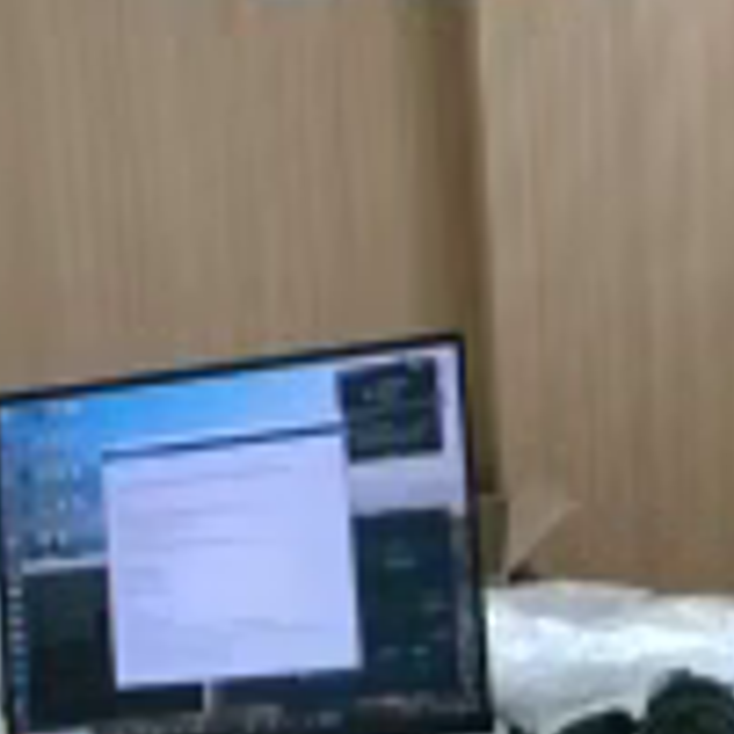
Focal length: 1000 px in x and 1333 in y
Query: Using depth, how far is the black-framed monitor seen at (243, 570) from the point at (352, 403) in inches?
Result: 7
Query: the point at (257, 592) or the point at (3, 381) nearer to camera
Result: point at (257, 592)
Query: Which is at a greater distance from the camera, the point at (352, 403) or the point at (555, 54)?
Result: point at (555, 54)
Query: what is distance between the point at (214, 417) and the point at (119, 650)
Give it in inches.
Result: 9
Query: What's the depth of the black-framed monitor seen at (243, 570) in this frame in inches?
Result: 43
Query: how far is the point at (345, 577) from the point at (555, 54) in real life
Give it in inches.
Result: 68
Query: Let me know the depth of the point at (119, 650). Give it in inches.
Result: 43
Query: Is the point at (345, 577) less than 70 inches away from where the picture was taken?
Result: Yep
